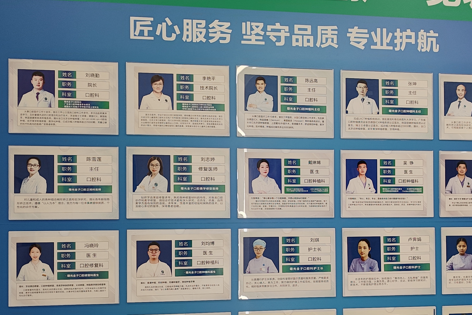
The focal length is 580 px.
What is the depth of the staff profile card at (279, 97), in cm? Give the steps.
Edge pixels: (236, 101), (333, 101)
Actual span ≈ 30.2 cm
Span in pixels = 333 - 236 = 97 px
Distance = focal length * actual span / span in pixels = 580 * 30.2 / 97 = 180.6 cm
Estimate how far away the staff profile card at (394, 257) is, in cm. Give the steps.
Edge pixels: (342, 261), (435, 261)
Actual span ≈ 29.5 cm
Span in pixels = 435 - 342 = 93 px
Distance = focal length * actual span / span in pixels = 580 * 29.5 / 93 = 184.0 cm
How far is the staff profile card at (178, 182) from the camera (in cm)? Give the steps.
Edge pixels: (126, 182), (229, 182)
Actual span ≈ 31.1 cm
Span in pixels = 229 - 126 = 103 px
Distance = focal length * actual span / span in pixels = 580 * 31.1 / 103 = 175.1 cm
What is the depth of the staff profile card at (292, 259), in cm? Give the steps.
Edge pixels: (238, 264), (335, 264)
Actual span ≈ 30.4 cm
Span in pixels = 335 - 238 = 97 px
Distance = focal length * actual span / span in pixels = 580 * 30.4 / 97 = 181.8 cm
